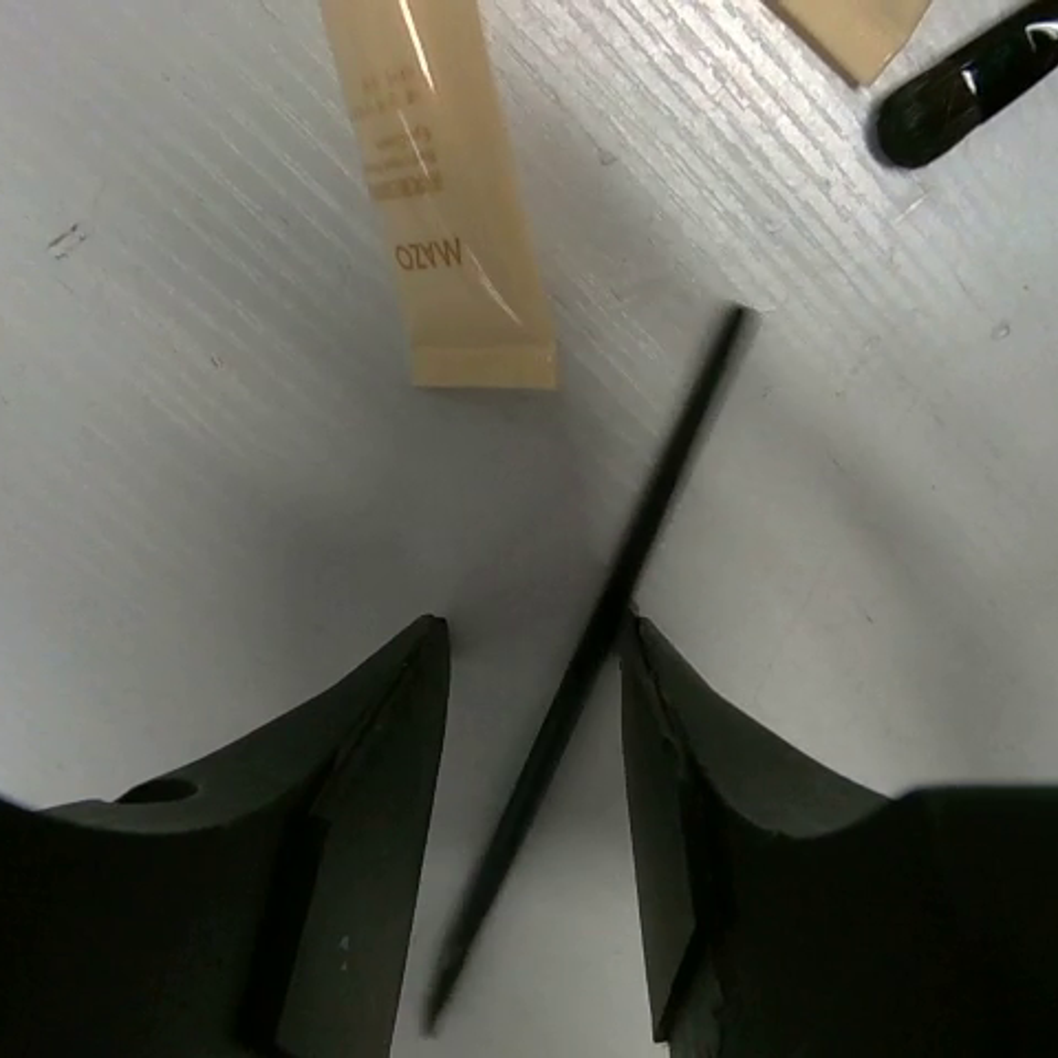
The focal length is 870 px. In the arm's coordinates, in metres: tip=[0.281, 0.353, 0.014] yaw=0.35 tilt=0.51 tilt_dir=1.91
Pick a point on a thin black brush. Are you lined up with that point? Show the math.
Thin black brush: at (944, 104)
Spot straight below the gripper: (533, 633)
Error right in the picture ≈ 0.056 m
Error up in the picture ≈ 0.083 m
Picture right, in the arm's axes = (cos(yaw), sin(yaw)) = (cos(0.35), sin(0.35)) = (0.939, 0.343)
Picture up, in the arm's axes = (-sin(yaw), cos(yaw)) = (-0.343, 0.939)
Move = error right × picture right + error up × picture up = 0.056 × (0.939, 0.343) + 0.083 × (-0.343, 0.939) = (0.024, 0.097) m
Target = tip + move = (0.281, 0.353) + (0.024, 0.097) = (0.305, 0.450) m
Distance to move = √(0.024² + 0.097²) = 0.100 m
Lined up (within 0.02 m)? 0.100 ≥ 0.02, so no
